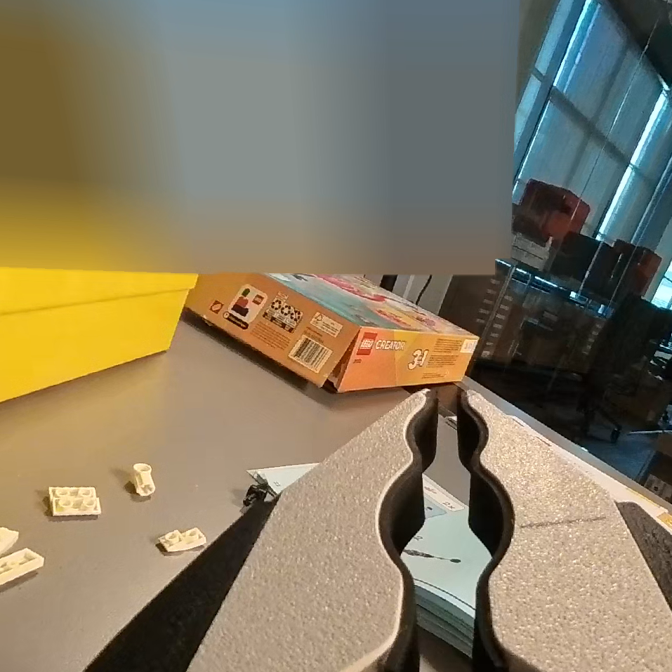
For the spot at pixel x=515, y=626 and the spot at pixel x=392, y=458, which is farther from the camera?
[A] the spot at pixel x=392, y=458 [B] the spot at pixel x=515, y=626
A
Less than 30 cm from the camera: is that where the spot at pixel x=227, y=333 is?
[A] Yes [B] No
B
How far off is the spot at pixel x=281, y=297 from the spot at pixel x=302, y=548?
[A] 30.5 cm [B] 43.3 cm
B
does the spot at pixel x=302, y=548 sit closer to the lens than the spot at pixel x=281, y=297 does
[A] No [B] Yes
B
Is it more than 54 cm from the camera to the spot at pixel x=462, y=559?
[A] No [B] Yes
A
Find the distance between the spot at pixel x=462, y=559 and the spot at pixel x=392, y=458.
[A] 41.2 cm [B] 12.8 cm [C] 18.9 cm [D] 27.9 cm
C
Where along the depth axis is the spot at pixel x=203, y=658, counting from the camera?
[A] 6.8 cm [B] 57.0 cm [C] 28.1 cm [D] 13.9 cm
A
